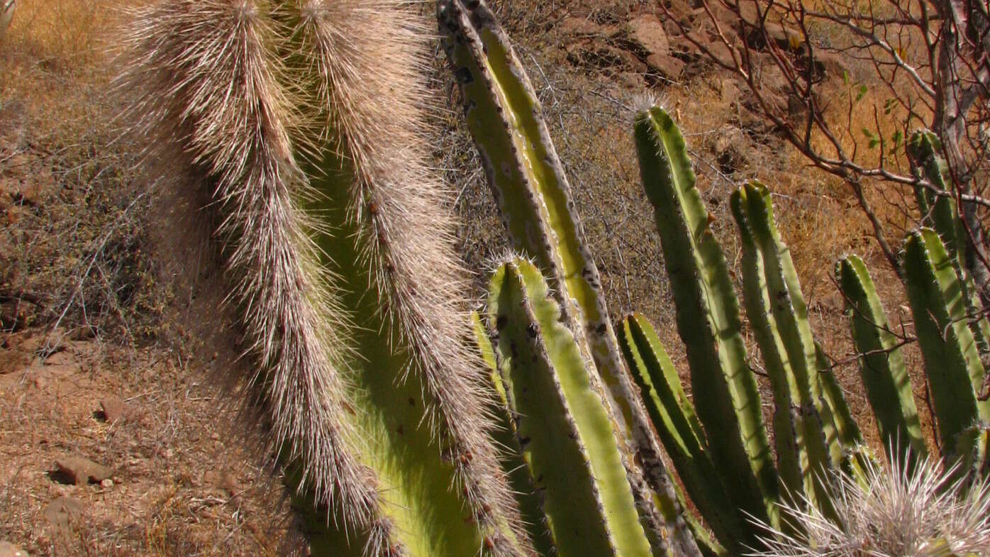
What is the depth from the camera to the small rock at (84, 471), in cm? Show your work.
Opposite edges: (52, 466), (111, 474)
True size across the view ≈ 22.8 cm
Size in the image = √((111 - 52)² + (474 - 466)²) = 60 px
Focal length ≈ 1010 px
Distance = focal length × true size / size in the image = 1010 × 22.8 / 60 = 383.8 cm
